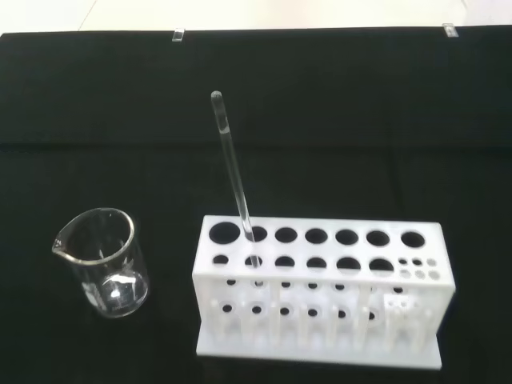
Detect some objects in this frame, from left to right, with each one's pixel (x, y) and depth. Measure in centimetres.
clear glass beaker: [100, 245], 50.1 cm
glass stirring rod: [217, 101], 35.4 cm
white test tube rack: [358, 292], 44.6 cm

